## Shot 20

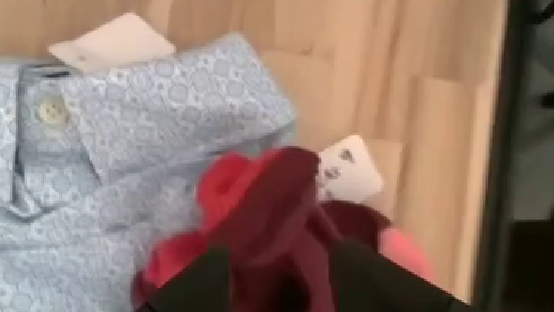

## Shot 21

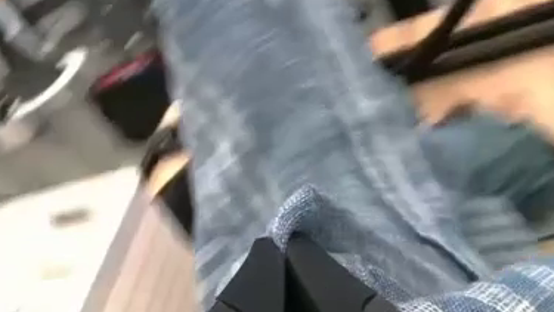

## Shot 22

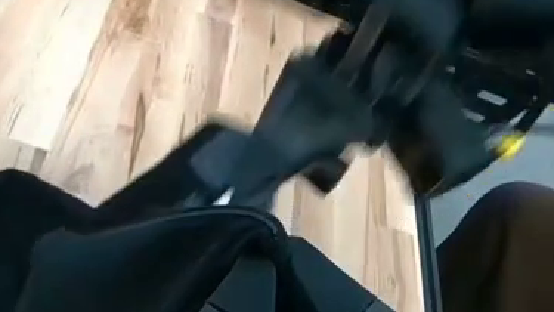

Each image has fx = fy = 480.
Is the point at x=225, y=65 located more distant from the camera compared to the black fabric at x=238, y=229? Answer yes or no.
Yes
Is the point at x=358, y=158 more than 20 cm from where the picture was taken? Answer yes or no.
Yes
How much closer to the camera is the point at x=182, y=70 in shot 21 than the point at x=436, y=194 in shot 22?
7.0 cm
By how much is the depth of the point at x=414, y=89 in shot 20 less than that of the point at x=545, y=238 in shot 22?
49.7 cm
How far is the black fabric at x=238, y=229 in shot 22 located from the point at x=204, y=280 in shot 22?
About 1.4 cm
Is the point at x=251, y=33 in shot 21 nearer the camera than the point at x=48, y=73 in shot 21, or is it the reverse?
The point at x=251, y=33 in shot 21
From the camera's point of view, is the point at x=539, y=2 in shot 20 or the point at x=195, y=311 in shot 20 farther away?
The point at x=539, y=2 in shot 20
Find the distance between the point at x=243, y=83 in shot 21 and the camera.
About 21.7 cm
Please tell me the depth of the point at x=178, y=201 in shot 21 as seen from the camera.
About 73.0 cm
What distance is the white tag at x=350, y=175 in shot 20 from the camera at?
About 26.1 cm
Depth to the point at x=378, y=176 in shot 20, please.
About 26.6 cm
